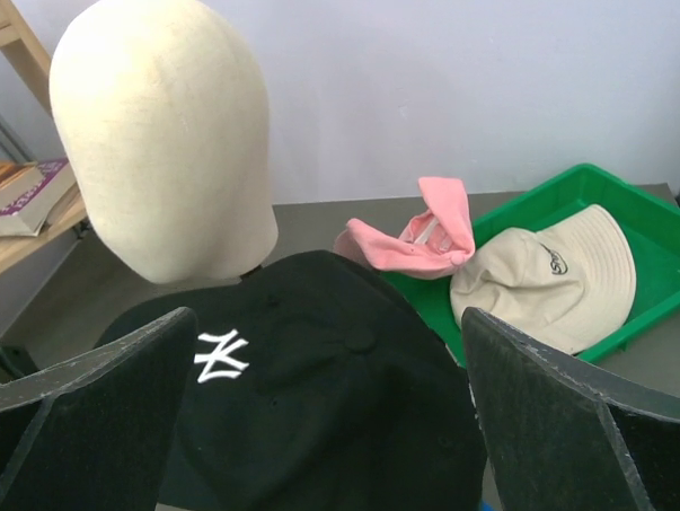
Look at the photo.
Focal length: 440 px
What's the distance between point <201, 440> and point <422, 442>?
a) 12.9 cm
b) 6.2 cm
a)
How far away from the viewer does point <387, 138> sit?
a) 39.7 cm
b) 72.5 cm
b)
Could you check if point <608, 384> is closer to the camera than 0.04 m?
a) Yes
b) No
b)
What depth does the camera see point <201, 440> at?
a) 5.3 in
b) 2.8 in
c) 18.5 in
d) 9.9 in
d)
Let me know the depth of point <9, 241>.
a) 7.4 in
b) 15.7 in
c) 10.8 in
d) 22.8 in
d)
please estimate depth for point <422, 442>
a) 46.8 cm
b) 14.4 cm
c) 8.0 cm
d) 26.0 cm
d)
